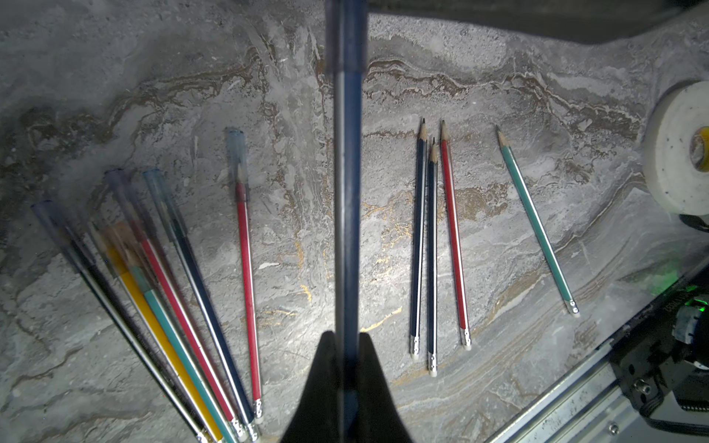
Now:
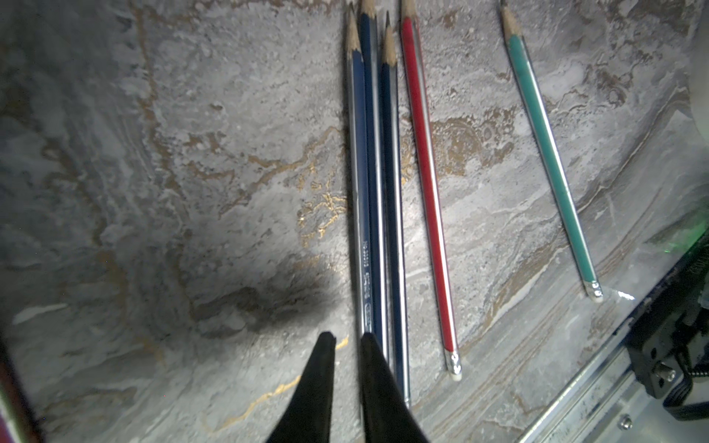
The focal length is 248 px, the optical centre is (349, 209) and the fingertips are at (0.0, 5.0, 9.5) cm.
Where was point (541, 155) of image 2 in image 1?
[526, 211]
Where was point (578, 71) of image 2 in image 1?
[551, 163]
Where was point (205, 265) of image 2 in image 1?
[336, 254]
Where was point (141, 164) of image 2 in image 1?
[318, 203]
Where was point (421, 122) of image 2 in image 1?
[450, 190]
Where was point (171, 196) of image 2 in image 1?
[327, 218]
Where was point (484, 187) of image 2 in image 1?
[488, 228]
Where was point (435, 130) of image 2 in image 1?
[457, 194]
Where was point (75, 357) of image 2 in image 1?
[277, 289]
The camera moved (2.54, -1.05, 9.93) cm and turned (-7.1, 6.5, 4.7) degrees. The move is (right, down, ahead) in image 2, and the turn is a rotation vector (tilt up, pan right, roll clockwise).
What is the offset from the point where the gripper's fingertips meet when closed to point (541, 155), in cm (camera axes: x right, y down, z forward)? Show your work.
Same point in image 1: (526, 211)
Lens distortion: small
With the camera's turn undone = (526, 211) rotated by (7.1, -6.5, -4.7) degrees = (486, 168)
Shift in x = 486 - 541 = -55 px
Pixels from centre = 486 - 349 = 137 px
Depth = (focal length * move right - pixels from centre * move ahead) / shift = (248 * 2.54 - 137 * 9.93) / (-55) = (629.92 - 1360.41) / (-55) = -730.49 / (-55) = 13.3 cm
Right of the camera ~ 10.4 cm
Down from the camera ~ -2.7 cm
From the fingertips = (right, down, depth) - fingertips = (10.4, -2.7, 13.3) - (0.0, 5.0, 9.5) = (10.4, -7.7, 3.8) cm
Between the fingers? no
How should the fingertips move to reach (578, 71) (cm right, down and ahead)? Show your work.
Same point in image 1: (551, 163)
Lens distortion: small
With the camera's turn undone = (551, 163) rotated by (7.1, -6.5, -4.7) degrees = (508, 121)
Shift in x = 508 - 578 = -70 px
Pixels from centre = 508 - 349 = 159 px
Depth = (focal length * move right - pixels from centre * move ahead) / shift = (248 * 2.54 - 159 * 9.93) / (-70) = (629.92 - 1578.87) / (-70) = -948.95 / (-70) = 13.6 cm
Right of the camera ~ 12.7 cm
Down from the camera ~ -7.1 cm
From the fingertips = (right, down, depth) - fingertips = (12.7, -7.1, 13.6) - (0.0, 5.0, 9.5) = (12.7, -12.1, 4.1) cm
Between the fingers? no
